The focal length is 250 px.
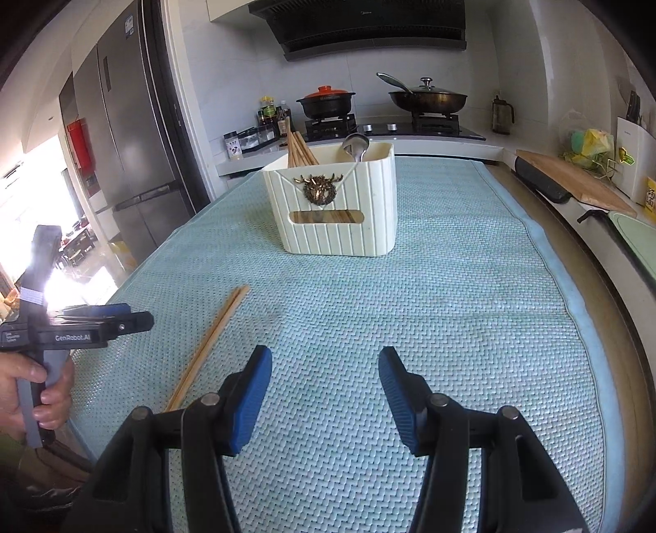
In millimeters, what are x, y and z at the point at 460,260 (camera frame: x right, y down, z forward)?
(174, -29, 286)

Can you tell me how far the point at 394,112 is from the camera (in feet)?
3.334

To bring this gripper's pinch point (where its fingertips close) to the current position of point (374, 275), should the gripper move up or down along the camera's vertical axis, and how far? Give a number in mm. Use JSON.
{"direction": "up", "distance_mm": 46}

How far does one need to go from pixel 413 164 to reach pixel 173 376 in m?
0.697

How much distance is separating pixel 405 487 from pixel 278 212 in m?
0.320

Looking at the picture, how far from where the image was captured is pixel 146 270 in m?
0.418

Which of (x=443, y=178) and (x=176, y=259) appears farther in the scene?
(x=443, y=178)

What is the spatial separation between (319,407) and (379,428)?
0.050 m

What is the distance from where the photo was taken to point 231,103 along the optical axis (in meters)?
0.859

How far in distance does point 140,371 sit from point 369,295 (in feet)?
0.940

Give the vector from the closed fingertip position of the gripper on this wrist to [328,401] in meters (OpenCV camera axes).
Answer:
(0.002, 0.057, 0.056)

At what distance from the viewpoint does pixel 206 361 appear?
233 mm

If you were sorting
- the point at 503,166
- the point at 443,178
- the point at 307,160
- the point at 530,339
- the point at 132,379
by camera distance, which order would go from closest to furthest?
the point at 530,339
the point at 132,379
the point at 307,160
the point at 443,178
the point at 503,166

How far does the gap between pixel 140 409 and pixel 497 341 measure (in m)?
0.258

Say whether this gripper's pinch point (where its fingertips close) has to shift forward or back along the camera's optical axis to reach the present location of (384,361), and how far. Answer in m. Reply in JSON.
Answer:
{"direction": "back", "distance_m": 0.021}

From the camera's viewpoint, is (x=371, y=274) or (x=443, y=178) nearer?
(x=371, y=274)

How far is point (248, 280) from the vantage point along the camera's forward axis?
330 mm

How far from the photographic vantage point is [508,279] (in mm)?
243

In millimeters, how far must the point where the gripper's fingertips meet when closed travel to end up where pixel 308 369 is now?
93

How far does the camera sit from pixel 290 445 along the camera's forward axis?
6.33 inches

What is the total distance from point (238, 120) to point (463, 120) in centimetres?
109.3

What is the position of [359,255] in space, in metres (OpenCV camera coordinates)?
(0.046, -0.037, 0.322)

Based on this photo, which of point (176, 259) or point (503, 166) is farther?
point (503, 166)

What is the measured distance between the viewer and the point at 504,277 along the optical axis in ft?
0.810

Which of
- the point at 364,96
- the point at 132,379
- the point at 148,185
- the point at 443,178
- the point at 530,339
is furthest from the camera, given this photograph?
the point at 364,96

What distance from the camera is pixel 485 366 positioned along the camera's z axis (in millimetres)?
176

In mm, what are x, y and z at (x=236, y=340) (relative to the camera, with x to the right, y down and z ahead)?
(-92, 60, 251)
